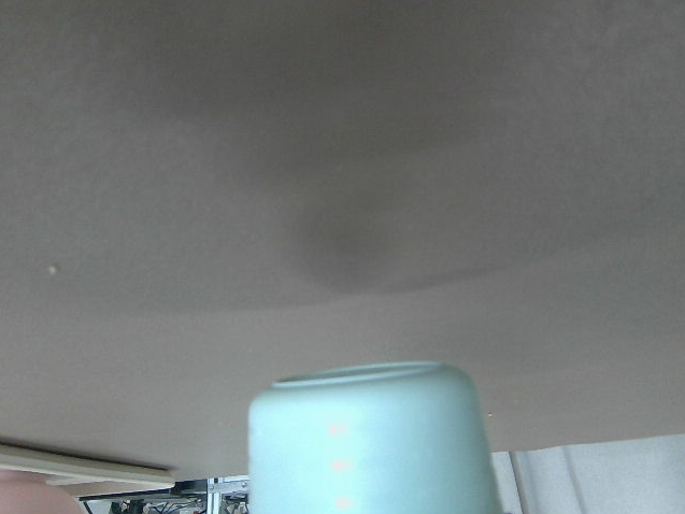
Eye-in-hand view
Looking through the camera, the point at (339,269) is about 5.3 inches away.
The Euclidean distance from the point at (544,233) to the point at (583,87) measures 2.0 inches.
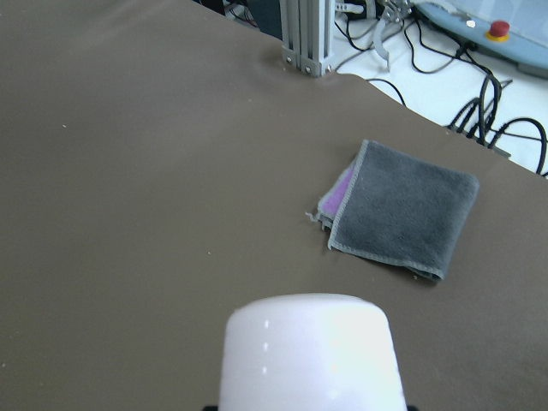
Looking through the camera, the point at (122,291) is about 14.4 inches away.
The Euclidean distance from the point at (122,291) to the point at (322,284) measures 7.2 inches.
